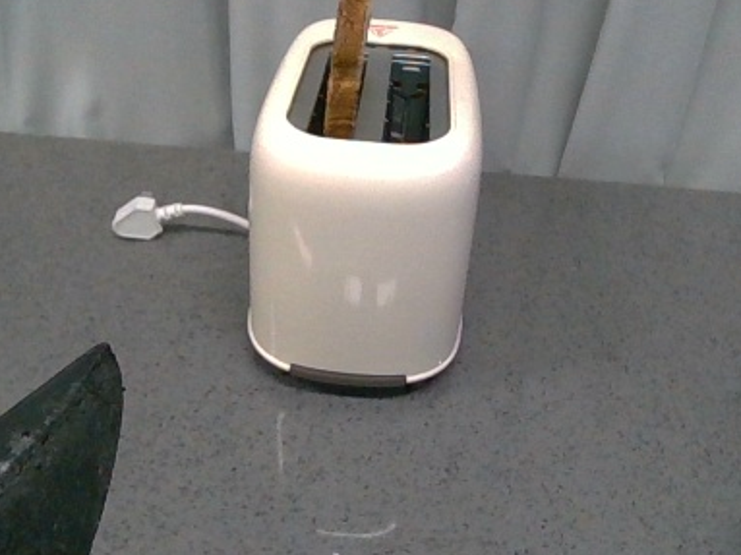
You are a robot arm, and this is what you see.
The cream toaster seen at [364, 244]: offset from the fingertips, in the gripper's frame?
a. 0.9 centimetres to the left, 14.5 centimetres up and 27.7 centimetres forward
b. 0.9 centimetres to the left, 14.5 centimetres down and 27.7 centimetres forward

b.

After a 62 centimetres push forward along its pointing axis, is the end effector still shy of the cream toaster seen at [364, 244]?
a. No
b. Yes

a.

